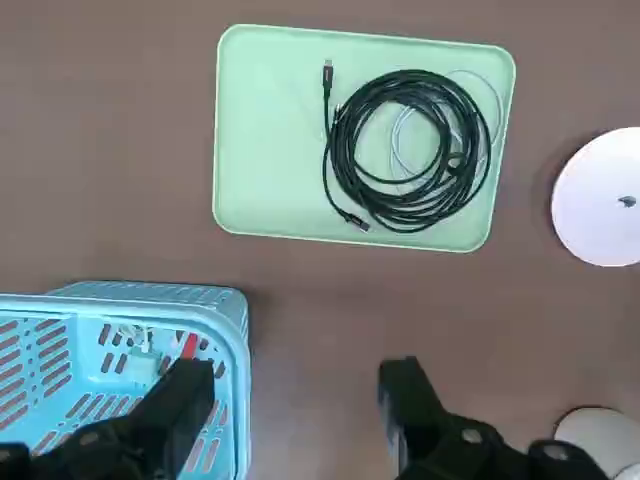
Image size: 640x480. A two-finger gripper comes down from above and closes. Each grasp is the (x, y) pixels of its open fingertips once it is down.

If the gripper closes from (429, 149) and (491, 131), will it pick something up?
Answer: Yes

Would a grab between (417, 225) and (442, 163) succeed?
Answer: No

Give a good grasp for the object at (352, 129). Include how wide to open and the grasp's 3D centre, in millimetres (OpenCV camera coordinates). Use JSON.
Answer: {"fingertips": [[410, 170], [420, 235]], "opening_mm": 90, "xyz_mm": [126, -56, 527]}

